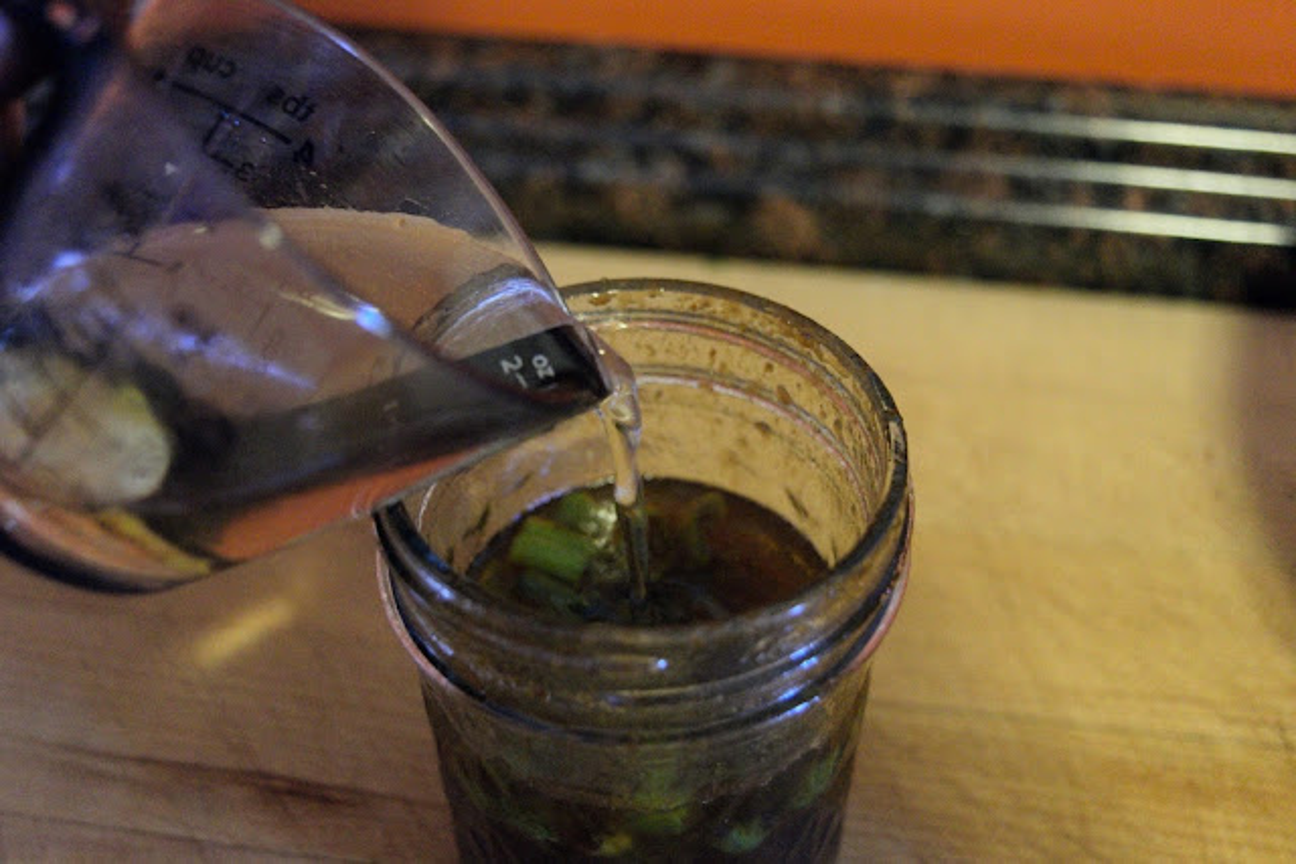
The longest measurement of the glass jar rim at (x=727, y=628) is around 0.069 m.
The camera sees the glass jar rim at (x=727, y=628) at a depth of 0.258 m.
